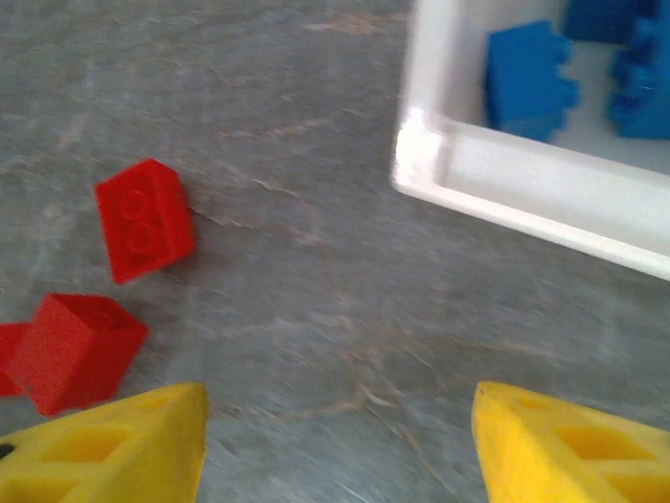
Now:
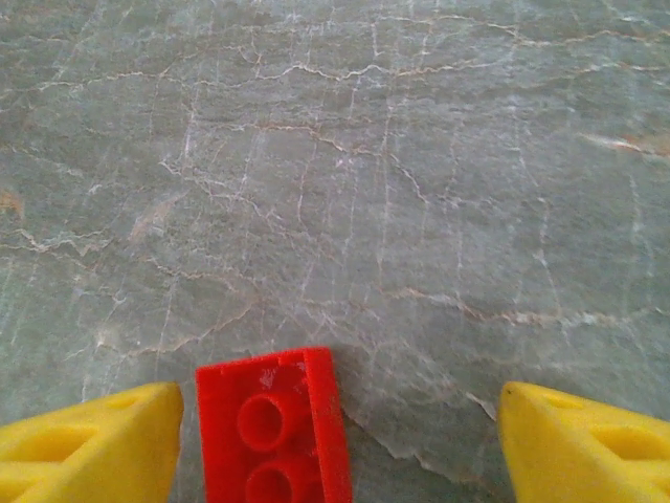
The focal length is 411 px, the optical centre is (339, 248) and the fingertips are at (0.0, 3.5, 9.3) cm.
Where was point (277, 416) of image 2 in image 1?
[140, 199]
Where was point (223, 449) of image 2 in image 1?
[113, 223]
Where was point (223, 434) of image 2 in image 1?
[113, 216]
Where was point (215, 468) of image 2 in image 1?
[110, 234]
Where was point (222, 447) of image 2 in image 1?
[113, 223]
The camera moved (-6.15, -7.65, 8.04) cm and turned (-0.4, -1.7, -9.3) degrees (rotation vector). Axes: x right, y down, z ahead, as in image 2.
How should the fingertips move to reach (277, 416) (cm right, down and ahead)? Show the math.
Match in image 1: (140, 199)
Lens distortion: small
Without the rotation = (140, 199) rotated by (0.4, 1.7, 9.3) degrees = (165, 167)
Parallax in y = 167 − 416 = -249 px
Pixels from centre = 167 − 248 = -81 px
Depth = (focal length × move down − pixels from centre × move ahead) ÷ parallax = (411 × (-7.65) − (-81) × 8.04) ÷ (-249) = (-3144.15 − (-651.24)) ÷ (-249) = -2492.91 ÷ (-249) = 10.0 cm
Right of the camera = (x − centre x) × depth ÷ focal length = (277 − 339) × 10.0 ÷ 411 = -1.5 cm
Down from the camera = (y − centre y) × depth ÷ focal length = (416 − 248) × 10.0 ÷ 411 = 4.1 cm
Offset = (right, down, depth) − fingertips = (-1.5, 4.1, 10.0) − (0.0, 3.5, 9.3) = (-1.5, 0.6, 0.7) cm
Is that point where the fingertips would close? yes
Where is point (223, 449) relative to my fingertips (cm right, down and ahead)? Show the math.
Match in image 1: (113, 223)
Lens distortion: small
Without the rotation = (113, 223) rotated by (0.4, 1.7, 9.3) degrees = (136, 186)
Parallax in y = 186 − 449 = -263 px
Pixels from centre = 186 − 248 = -62 px
Depth = (focal length × move down − pixels from centre × move ahead) ÷ parallax = (411 × (-7.65) − (-62) × 8.04) ÷ (-263) = (-3144.15 − (-498.48)) ÷ (-263) = -2645.67 ÷ (-263) = 10.1 cm
Right of the camera = (x − centre x) × depth ÷ focal length = (223 − 339) × 10.1 ÷ 411 = -2.9 cm
Down from the camera = (y − centre y) × depth ÷ focal length = (449 − 248) × 10.1 ÷ 411 = 4.9 cm
Offset = (right, down, depth) − fingertips = (-2.9, 4.9, 10.1) − (0.0, 3.5, 9.3) = (-2.9, 1.4, 0.8) cm
Is that point where the fingertips would close? maybe
